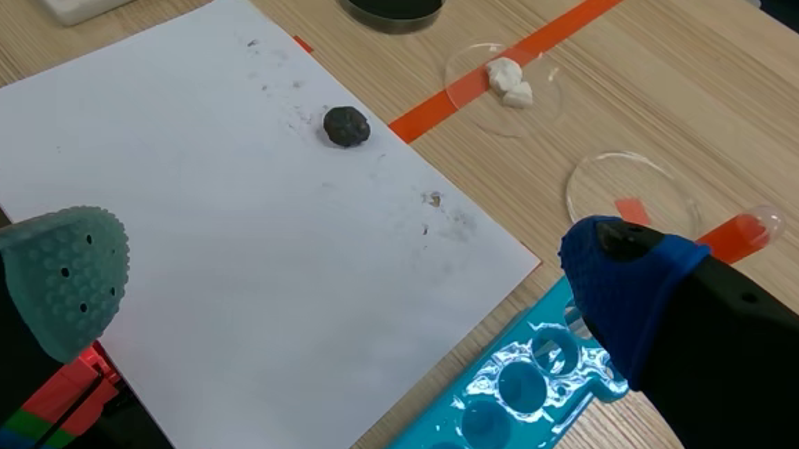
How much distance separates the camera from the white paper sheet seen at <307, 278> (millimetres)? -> The camera is separated from the white paper sheet seen at <307, 278> by 303 mm.
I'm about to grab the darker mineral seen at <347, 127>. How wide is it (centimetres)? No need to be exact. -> The physical width of the darker mineral seen at <347, 127> comes out to 3 cm.
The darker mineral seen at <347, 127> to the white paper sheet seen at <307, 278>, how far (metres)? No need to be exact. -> The distance of the darker mineral seen at <347, 127> from the white paper sheet seen at <307, 278> is about 0.10 m.
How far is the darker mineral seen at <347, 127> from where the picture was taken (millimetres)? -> Relative to the camera, the darker mineral seen at <347, 127> sits at a depth of 341 mm.
